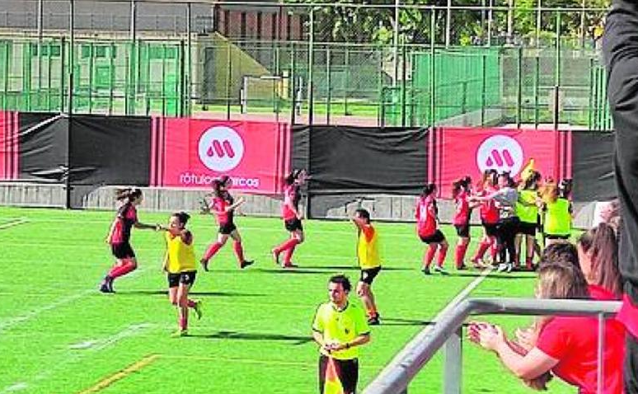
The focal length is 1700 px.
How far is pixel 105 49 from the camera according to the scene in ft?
146

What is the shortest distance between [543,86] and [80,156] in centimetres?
1508

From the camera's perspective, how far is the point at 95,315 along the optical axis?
2188 centimetres

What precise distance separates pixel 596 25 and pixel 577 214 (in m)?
44.1

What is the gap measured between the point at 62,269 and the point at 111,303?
13.0 ft

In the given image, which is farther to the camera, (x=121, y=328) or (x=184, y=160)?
(x=184, y=160)

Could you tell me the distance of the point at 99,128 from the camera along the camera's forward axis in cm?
3697

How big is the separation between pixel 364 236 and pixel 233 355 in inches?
158

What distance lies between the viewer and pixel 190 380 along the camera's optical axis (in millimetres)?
17281

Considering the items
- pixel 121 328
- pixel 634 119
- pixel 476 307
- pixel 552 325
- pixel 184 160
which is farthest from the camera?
pixel 184 160

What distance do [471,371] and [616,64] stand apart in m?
13.7

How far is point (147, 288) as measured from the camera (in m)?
24.8

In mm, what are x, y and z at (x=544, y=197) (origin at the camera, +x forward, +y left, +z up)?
(29061, -3841, -5)

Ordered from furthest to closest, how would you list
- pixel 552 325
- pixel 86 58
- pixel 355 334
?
pixel 86 58, pixel 355 334, pixel 552 325

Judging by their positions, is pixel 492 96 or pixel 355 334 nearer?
pixel 355 334

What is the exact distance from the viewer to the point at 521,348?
262 inches

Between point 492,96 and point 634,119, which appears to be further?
point 492,96

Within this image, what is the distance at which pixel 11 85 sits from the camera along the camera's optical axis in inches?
1738

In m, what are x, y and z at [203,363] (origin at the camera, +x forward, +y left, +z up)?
(18.42, 1.26, -1.80)

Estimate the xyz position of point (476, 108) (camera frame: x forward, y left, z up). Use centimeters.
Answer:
(4410, -407, 230)

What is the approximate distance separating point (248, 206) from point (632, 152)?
107ft

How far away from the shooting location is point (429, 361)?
4.66m

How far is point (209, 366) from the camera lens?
59.7 ft
